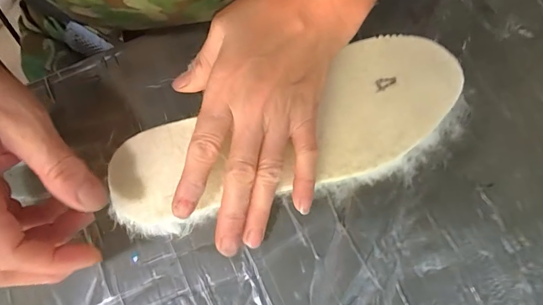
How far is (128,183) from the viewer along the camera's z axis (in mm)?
245

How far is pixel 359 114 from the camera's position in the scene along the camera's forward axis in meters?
0.262

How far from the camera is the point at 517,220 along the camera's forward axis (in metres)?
0.263

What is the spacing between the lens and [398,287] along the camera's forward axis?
0.249 m

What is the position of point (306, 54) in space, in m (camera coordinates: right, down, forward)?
(0.021, -0.058, 0.222)

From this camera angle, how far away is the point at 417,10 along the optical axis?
0.313 m

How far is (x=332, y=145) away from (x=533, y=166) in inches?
6.08

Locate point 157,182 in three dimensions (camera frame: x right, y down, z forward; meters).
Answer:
(-0.075, 0.020, 0.246)

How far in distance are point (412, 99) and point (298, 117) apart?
88 millimetres

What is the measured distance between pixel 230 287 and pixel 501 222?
0.635 feet

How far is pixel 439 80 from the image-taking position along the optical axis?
10.49 inches

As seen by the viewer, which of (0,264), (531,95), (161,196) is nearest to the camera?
(0,264)

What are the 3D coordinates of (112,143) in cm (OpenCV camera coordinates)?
(-12.0, -0.6, 28.1)

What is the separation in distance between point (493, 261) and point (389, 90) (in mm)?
137

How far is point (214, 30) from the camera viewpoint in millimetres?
228

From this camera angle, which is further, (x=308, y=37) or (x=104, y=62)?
(x=104, y=62)

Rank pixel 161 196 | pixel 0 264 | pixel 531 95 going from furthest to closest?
pixel 531 95, pixel 161 196, pixel 0 264

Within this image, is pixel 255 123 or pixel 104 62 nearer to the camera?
pixel 255 123

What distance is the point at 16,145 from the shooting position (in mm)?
190

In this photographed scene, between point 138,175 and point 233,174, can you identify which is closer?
point 233,174

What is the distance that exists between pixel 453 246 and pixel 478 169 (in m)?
0.060

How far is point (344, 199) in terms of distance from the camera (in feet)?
0.865

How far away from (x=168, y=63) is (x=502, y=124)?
26.2 centimetres
